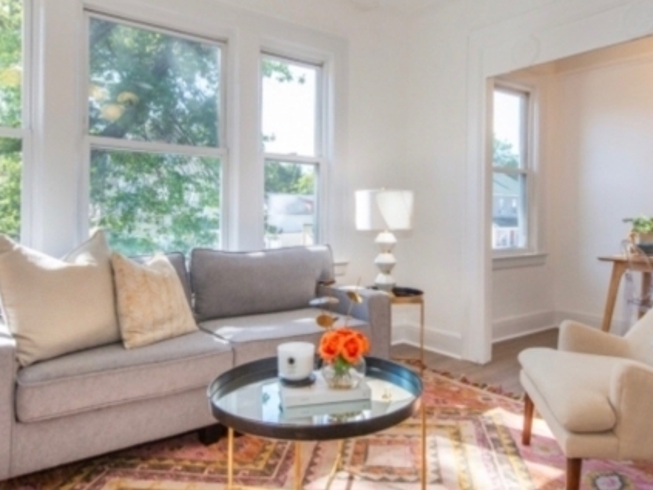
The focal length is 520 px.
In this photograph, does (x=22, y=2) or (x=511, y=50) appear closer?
(x=22, y=2)

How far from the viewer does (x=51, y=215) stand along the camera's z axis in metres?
2.87

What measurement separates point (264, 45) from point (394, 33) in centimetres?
122

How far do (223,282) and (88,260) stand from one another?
75 cm

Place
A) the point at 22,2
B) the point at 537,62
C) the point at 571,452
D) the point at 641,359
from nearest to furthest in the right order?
the point at 571,452 → the point at 641,359 → the point at 22,2 → the point at 537,62

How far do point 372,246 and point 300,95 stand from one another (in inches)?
52.1

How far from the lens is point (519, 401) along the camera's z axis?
3055mm

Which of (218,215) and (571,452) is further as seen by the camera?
(218,215)

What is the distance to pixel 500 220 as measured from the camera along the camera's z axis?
4.61m

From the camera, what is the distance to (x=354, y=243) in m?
4.12

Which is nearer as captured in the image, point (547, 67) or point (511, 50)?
point (511, 50)

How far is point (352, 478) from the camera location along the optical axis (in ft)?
7.25

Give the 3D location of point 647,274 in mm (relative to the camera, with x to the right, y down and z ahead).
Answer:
(2431, 211, 3827)

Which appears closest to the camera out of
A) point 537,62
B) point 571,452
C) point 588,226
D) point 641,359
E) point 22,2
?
point 571,452

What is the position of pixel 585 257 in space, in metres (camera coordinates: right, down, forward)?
(2.38, 0.10, 4.65)

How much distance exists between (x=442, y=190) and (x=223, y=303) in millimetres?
1928

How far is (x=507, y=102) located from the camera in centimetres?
455

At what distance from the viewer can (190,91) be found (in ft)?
11.1

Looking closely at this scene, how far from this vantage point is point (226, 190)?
3532mm

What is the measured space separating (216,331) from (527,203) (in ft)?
10.6

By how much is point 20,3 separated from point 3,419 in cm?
212

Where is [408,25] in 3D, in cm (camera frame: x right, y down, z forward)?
(70, -187, 426)

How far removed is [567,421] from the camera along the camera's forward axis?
1.77 meters
